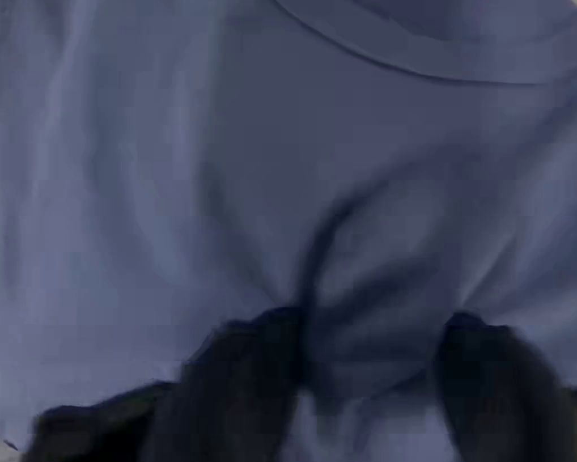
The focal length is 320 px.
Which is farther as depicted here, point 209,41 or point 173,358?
point 173,358

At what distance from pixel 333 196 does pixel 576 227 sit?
130mm

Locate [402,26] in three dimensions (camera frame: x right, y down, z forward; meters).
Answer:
(0.043, -0.083, 0.106)

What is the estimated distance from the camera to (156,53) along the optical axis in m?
0.125

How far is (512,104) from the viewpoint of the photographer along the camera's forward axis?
0.120 meters

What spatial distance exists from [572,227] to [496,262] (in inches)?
2.08

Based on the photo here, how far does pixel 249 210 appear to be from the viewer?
5.77 inches

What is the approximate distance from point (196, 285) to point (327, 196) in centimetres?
7.5

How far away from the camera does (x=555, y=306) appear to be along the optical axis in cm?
12.1

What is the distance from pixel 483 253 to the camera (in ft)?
0.407

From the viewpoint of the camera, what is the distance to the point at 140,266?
0.138 metres

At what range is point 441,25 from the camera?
0.338ft

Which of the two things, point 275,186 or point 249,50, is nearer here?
point 249,50

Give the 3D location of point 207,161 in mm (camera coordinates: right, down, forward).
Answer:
(-33, -26, 124)

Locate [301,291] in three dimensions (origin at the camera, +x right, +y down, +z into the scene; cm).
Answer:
(0.5, 2.6, 14.1)

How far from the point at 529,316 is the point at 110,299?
205 mm

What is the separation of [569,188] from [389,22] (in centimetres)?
12.4

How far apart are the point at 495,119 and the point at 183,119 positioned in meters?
0.140

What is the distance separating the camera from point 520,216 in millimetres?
121

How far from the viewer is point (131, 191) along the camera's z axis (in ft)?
0.433
